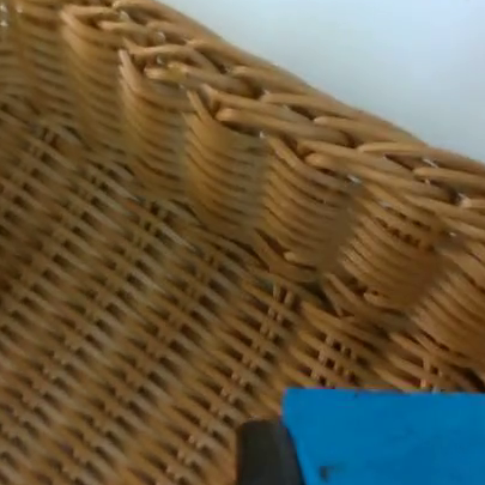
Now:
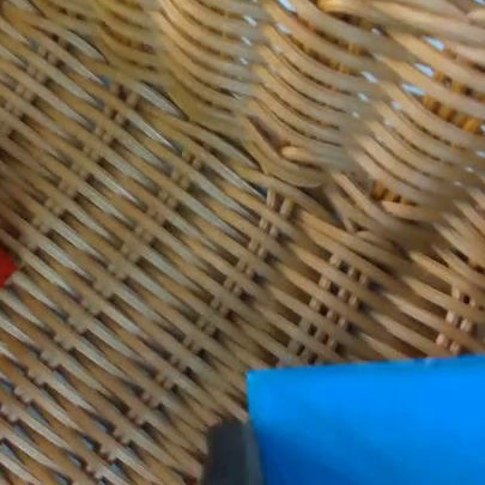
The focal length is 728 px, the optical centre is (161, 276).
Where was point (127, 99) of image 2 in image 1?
[158, 214]
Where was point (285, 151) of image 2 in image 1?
[286, 255]
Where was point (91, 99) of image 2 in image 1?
[129, 214]
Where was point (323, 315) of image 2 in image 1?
[322, 385]
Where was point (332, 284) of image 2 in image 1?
[328, 360]
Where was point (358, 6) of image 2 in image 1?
[334, 164]
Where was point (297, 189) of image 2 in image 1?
[297, 284]
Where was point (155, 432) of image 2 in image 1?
[190, 484]
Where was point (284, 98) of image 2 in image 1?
[284, 219]
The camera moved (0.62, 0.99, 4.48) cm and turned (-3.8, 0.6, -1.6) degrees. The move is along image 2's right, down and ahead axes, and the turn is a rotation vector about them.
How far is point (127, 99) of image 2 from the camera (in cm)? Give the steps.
Match in image 1: (158, 214)
Lens distortion: small
With the camera's turn undone = (158, 214) rotated by (3.8, -0.6, 1.6) degrees = (153, 165)
Parallax in y = 165 − 99 = 66 px
Pixels from centre = 165 − 276 = -111 px
Depth = (focal length × move down − pixels from centre × move ahead) ÷ parallax = (728 × 0.99 − (-111) × 4.48) ÷ 66 = (720.72 − (-497.28)) ÷ 66 = 1218 ÷ 66 = 18.5 cm
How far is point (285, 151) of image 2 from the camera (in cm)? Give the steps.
Match in image 1: (286, 255)
Lens distortion: small
With the camera's turn undone = (286, 255) rotated by (3.8, -0.6, 1.6) degrees = (280, 210)
Parallax in y = 210 − 151 = 59 px
Pixels from centre = 210 − 276 = -66 px
Depth = (focal length × move down − pixels from centre × move ahead) ÷ parallax = (728 × 0.99 − (-66) × 4.48) ÷ 59 = (720.72 − (-295.68)) ÷ 59 = 1016.4 ÷ 59 = 17.2 cm
